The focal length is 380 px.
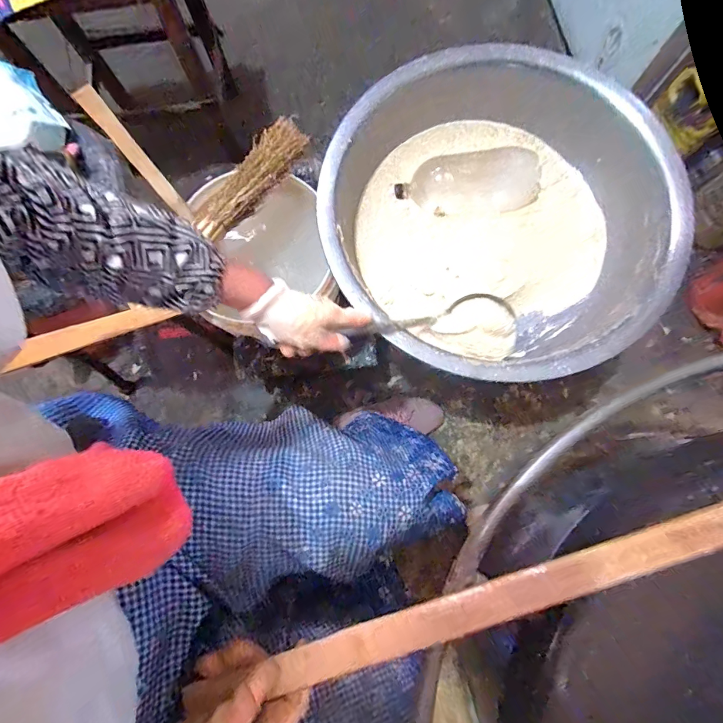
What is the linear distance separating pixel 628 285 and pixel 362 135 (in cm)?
48.4

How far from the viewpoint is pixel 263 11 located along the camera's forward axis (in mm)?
1295

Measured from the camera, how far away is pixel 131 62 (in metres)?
0.902

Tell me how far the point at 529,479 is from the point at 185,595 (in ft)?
1.146

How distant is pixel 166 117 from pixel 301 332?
1074mm

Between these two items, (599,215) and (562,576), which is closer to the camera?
(562,576)

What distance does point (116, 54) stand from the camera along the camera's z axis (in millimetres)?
878

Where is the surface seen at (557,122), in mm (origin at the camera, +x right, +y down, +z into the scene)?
(405, -493, 794)

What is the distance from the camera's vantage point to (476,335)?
1.878 ft

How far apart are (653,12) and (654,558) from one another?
1405 millimetres

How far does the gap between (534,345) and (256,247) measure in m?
0.513

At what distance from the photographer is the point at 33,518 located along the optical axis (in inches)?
6.53

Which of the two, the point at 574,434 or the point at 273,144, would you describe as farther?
the point at 273,144

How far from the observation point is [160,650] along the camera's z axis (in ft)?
1.101

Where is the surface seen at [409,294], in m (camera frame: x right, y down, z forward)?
(0.081, -0.114, 0.654)

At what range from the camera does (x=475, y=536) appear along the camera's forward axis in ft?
1.257

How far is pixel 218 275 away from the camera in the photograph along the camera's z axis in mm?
357

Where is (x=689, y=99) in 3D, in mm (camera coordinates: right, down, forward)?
(718, -574, 841)

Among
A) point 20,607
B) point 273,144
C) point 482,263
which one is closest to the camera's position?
point 20,607

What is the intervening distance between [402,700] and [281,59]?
68.63 inches

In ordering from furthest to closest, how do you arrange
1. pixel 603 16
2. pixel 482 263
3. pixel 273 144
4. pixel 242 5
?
pixel 242 5 > pixel 603 16 > pixel 482 263 > pixel 273 144

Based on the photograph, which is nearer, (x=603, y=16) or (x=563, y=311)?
(x=563, y=311)

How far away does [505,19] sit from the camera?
115.7cm
